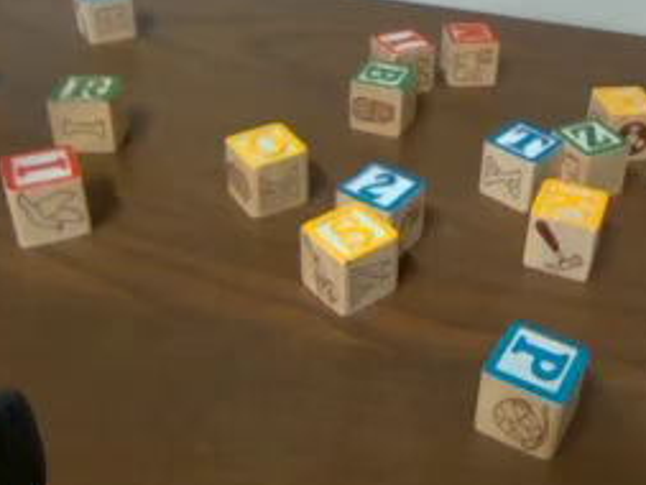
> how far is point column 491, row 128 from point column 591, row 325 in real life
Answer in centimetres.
About 16.1 cm
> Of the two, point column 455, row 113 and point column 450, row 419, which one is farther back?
Point column 455, row 113
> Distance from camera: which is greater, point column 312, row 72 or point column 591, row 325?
Point column 312, row 72
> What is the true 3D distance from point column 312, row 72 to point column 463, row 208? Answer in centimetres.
About 16.3 cm
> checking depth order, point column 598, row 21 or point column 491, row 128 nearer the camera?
Point column 491, row 128
